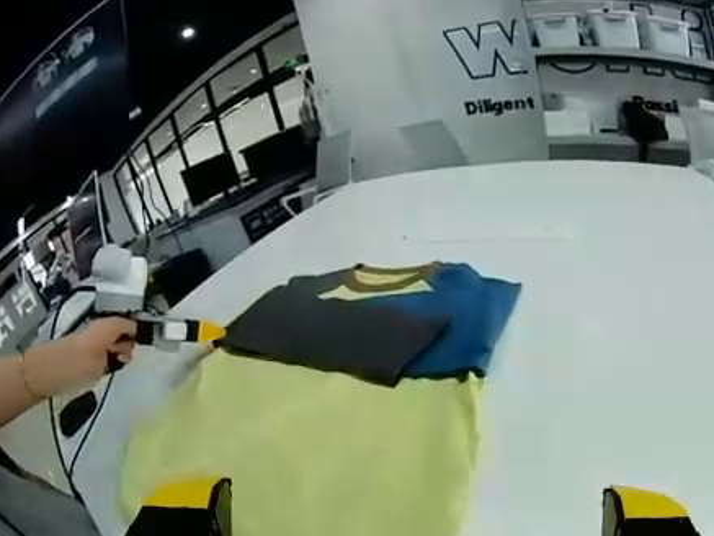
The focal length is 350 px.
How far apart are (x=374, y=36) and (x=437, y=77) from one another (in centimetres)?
59.6

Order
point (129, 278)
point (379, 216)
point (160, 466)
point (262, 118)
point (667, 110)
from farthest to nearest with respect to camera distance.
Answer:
point (262, 118) > point (667, 110) > point (379, 216) > point (129, 278) > point (160, 466)

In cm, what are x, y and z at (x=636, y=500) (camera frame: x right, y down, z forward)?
(8.0, 6.4, 5.7)

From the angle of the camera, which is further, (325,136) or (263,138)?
(263,138)

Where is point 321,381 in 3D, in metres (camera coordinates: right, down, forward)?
(-0.035, 0.103, 0.303)

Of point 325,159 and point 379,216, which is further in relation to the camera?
point 325,159

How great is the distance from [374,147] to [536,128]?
4.087 feet

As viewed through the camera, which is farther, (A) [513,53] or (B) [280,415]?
(A) [513,53]

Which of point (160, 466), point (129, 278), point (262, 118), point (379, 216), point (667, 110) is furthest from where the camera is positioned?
point (262, 118)

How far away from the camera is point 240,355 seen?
0.394 m

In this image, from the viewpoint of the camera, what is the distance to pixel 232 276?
71.1cm

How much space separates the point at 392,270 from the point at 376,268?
29 millimetres

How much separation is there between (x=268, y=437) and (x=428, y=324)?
0.597 feet

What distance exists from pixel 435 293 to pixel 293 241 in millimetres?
478

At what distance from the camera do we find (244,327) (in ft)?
1.443

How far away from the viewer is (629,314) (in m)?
0.246

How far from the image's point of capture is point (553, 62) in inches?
73.87

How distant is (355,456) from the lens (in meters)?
0.215

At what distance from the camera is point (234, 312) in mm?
526

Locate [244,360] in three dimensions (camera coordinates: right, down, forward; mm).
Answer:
(-136, 103, 381)

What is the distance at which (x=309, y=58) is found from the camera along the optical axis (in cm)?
243.3

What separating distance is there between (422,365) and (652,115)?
7.216 ft

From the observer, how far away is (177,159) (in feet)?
15.145
